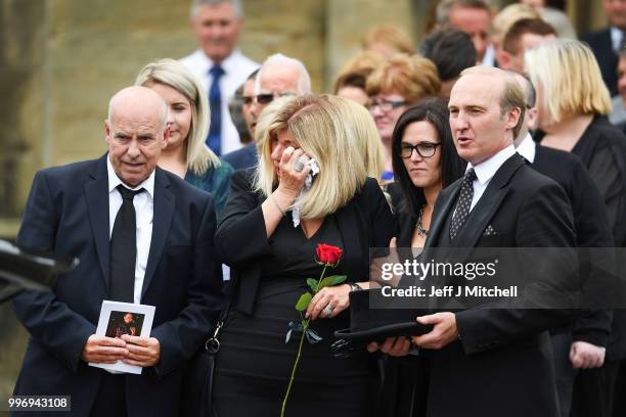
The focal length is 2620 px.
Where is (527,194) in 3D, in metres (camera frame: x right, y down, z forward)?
(0.88, -0.06, 10.77)

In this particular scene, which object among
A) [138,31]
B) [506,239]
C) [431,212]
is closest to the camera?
[506,239]

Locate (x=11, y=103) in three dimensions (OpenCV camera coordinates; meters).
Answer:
(-2.90, -1.01, 25.17)

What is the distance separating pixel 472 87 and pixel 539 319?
110 centimetres

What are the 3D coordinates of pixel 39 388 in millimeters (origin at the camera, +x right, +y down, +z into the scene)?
(-1246, 822, 11922)

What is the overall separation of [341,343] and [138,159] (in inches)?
50.8

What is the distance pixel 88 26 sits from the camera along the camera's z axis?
1001 inches

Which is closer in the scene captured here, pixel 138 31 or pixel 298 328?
pixel 298 328

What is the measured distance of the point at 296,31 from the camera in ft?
82.7

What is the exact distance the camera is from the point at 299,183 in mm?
11977

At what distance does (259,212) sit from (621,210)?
10.1 feet

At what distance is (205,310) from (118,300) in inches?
21.4

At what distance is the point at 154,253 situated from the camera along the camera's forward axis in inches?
477

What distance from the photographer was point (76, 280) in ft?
39.1

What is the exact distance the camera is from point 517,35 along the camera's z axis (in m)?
18.1

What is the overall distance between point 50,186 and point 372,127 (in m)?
1.66

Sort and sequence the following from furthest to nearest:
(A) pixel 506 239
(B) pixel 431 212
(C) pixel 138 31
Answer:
(C) pixel 138 31 → (B) pixel 431 212 → (A) pixel 506 239

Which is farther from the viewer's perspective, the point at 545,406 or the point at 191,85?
the point at 191,85

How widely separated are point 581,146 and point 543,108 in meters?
0.37

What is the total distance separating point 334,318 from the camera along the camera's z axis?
12.0 metres

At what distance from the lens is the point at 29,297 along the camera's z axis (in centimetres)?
1186

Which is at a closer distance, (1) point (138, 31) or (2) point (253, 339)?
(2) point (253, 339)

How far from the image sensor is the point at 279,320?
11.9 m
